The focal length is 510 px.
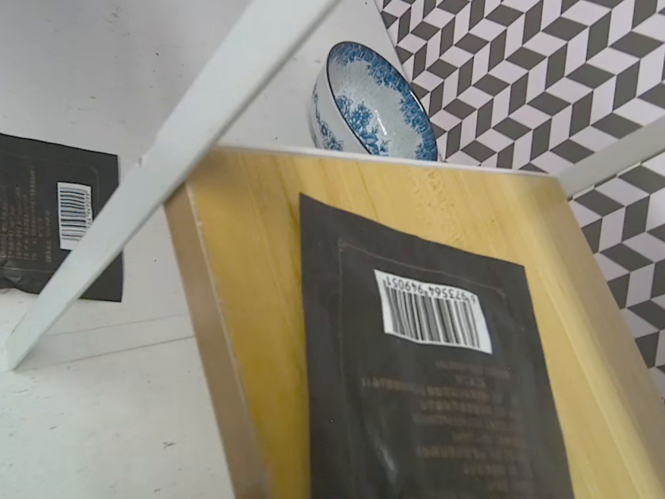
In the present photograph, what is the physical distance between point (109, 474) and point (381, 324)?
172 millimetres

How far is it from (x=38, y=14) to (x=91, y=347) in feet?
0.652

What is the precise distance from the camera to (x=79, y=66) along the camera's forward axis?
11.75 inches

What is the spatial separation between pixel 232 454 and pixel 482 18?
54.0 centimetres

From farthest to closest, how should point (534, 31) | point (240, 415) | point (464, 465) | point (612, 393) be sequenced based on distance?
1. point (534, 31)
2. point (612, 393)
3. point (464, 465)
4. point (240, 415)

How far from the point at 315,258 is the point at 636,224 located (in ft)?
1.401

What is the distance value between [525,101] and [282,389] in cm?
48.4

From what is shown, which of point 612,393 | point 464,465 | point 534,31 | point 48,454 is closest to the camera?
point 464,465

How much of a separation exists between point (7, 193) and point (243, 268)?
19.7cm

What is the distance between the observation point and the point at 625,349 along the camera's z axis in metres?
0.213

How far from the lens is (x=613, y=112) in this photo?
18.02 inches

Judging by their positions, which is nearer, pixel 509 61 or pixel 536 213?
pixel 536 213

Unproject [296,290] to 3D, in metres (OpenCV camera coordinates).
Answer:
(-0.008, 0.008, 0.109)

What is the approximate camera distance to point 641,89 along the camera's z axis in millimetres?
444

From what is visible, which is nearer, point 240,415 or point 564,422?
point 240,415

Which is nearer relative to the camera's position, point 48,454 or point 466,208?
point 466,208

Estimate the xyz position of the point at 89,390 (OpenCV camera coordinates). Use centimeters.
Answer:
(-11.5, 6.2, 23.0)

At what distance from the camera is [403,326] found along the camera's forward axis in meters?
0.124

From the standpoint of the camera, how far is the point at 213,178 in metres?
0.108

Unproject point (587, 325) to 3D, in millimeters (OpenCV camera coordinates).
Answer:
(91, 26, 199)

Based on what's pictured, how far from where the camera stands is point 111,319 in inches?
9.80

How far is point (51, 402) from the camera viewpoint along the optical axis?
217 mm

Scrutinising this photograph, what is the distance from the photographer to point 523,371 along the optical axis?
15.4 centimetres
